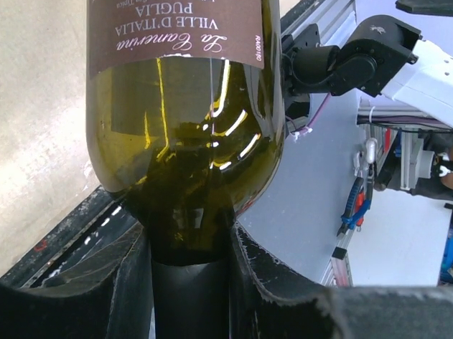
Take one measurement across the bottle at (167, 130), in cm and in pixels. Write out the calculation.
Physical size ≈ 6.7 cm
Opposite edges: (87, 130), (283, 130)
Apparent size = 283 - 87 = 196 px
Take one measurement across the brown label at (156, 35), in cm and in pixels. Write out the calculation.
Physical size ≈ 5.6 cm
Opposite edges: (88, 35), (261, 35)
Apparent size = 261 - 88 = 173 px
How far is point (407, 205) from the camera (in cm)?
218.5
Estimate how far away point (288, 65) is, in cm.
42.6
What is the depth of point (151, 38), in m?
0.09
